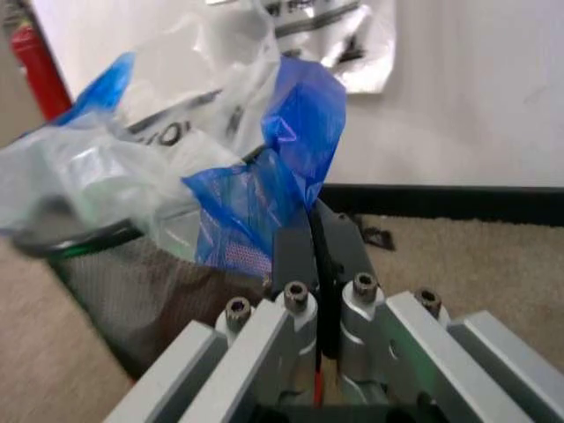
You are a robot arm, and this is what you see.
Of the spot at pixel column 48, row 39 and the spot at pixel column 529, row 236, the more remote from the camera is the spot at pixel column 48, row 39.
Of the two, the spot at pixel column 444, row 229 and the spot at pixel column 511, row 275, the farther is the spot at pixel column 444, row 229.
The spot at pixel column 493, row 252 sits 43.4 cm from the camera.
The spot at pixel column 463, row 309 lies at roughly 38.5 cm from the camera.
